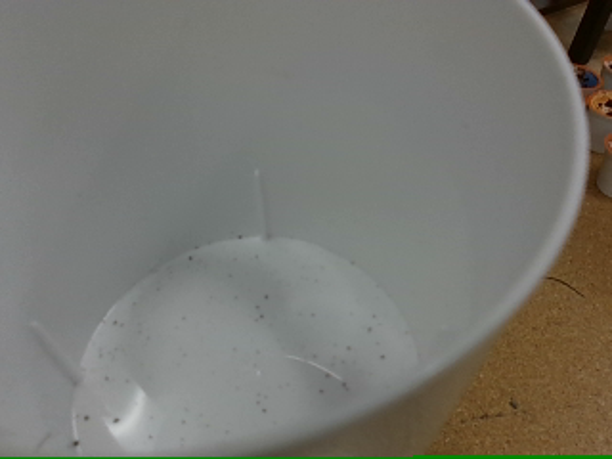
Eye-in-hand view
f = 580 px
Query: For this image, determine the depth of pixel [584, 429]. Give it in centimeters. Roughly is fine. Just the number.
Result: 34
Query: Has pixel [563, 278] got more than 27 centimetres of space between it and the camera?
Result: yes
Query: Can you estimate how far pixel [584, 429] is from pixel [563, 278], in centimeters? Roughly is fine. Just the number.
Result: 12
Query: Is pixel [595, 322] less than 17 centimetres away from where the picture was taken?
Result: no
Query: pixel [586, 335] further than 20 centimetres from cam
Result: yes
